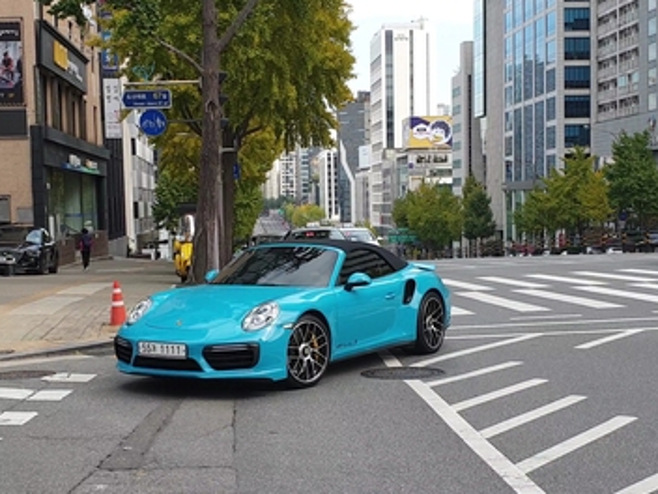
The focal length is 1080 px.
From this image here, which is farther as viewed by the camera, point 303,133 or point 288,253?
point 303,133

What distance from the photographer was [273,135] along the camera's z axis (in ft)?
114

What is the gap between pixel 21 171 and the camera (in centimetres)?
3931

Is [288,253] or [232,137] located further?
[232,137]

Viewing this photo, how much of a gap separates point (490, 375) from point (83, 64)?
140 feet

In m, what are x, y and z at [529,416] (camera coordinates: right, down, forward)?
(1.59, 1.34, 8.52)

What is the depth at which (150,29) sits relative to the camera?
777 inches

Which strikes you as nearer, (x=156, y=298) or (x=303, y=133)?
(x=156, y=298)

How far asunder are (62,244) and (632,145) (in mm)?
47108

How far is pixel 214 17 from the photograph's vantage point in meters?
20.1

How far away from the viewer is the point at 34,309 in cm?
1777

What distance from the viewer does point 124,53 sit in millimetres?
30521

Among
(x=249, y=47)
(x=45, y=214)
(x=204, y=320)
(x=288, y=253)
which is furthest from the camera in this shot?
(x=45, y=214)

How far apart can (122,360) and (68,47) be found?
37.7m

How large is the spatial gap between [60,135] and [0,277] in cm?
1482

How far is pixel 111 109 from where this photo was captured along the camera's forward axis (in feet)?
174

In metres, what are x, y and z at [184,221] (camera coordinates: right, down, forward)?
(-5.66, -0.98, 42.40)

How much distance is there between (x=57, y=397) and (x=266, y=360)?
194 cm

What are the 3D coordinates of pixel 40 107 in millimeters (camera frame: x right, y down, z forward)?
(-10609, -5109, 40041)

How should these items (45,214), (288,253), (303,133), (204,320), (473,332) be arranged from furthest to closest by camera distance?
(45,214), (303,133), (473,332), (288,253), (204,320)

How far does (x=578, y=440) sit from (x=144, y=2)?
47.2 ft

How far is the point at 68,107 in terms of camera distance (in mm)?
47858

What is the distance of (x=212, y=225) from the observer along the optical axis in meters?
20.0
